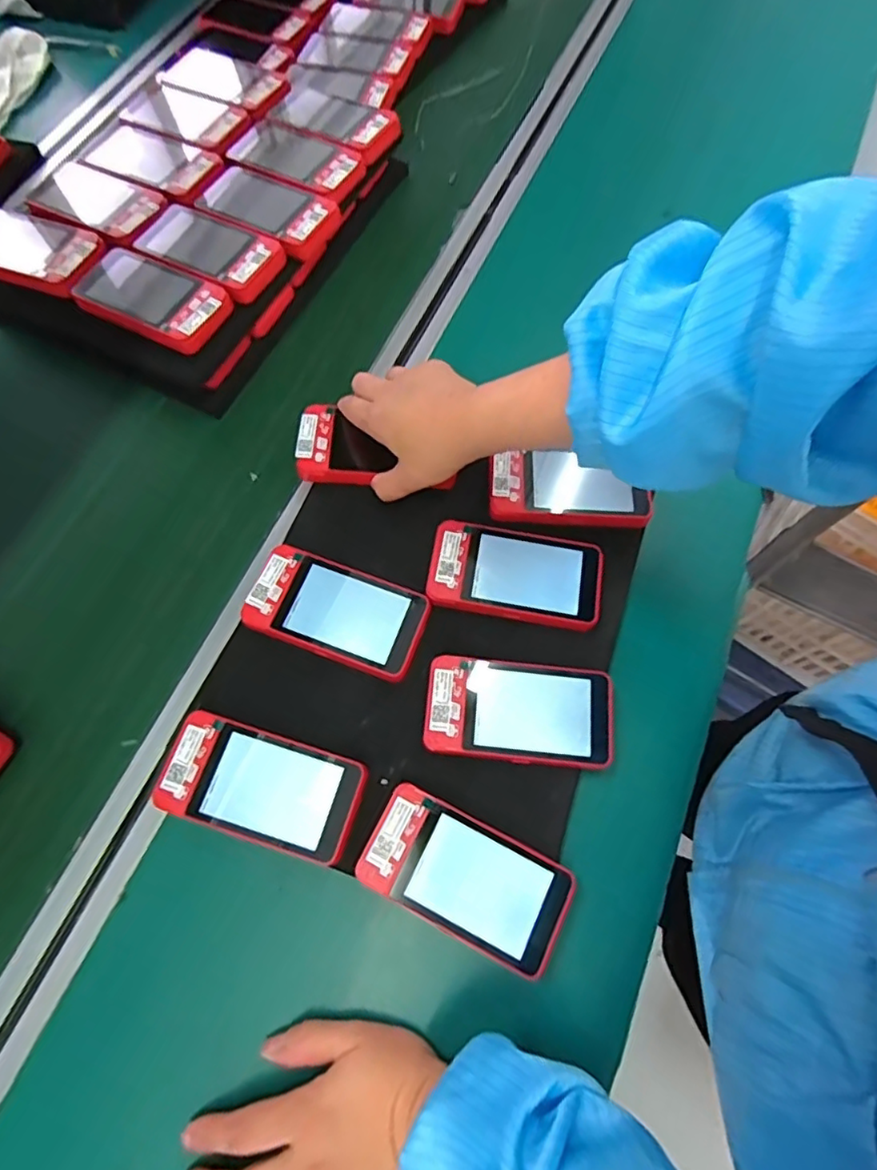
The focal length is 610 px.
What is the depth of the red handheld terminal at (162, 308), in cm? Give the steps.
Edge pixels: (89, 271), (219, 328)
Physical span ≈ 11.5 cm
Apparent span = √((219 - 89)² + (328 - 271)²) = 142 px
Distance = focal length · physical span / apparent span = 610 · 11.5 / 142 = 49.4 cm
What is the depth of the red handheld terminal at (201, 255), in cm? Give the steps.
Edge pixels: (158, 218), (273, 280)
Physical span ≈ 11.1 cm
Apparent span = √((273 - 158)² + (280 - 218)²) = 131 px
Distance = focal length · physical span / apparent span = 610 · 11.1 / 131 = 51.7 cm
